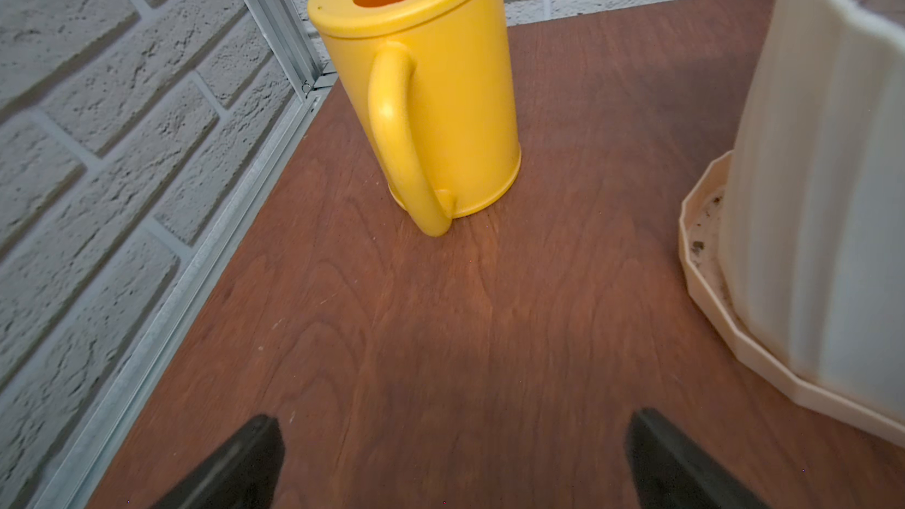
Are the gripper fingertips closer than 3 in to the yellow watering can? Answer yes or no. no
